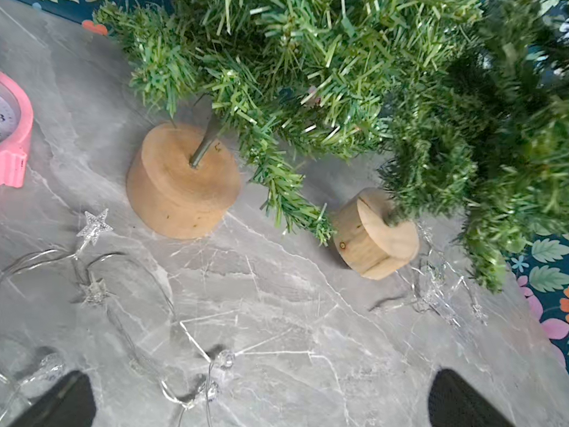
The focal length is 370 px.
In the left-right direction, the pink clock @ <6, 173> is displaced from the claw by 0.217 m to the left.
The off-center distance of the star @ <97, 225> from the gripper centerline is 0.154 m to the left.
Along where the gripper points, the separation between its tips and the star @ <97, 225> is 0.218 m.
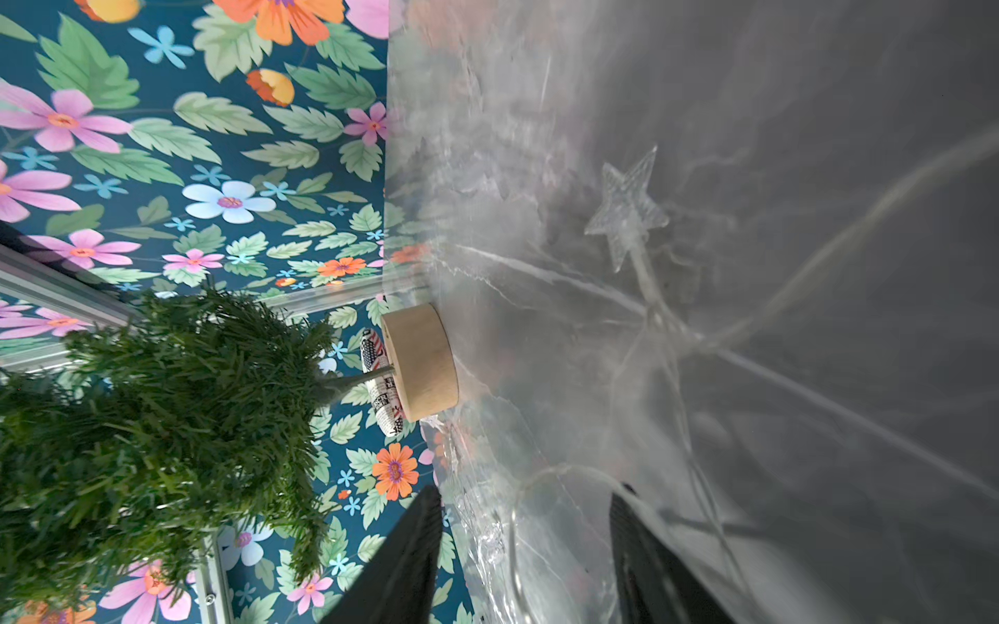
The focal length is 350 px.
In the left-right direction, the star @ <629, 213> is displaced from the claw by 0.034 m to the right.
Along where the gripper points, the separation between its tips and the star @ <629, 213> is 0.045 m.
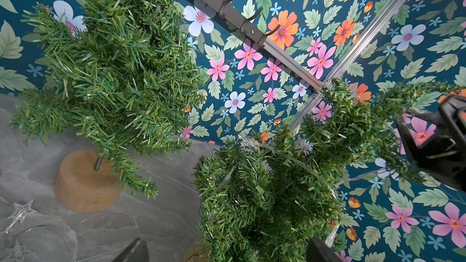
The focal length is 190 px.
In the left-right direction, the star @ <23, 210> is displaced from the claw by 0.323 m to the left.
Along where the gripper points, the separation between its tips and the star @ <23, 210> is 0.159 m.
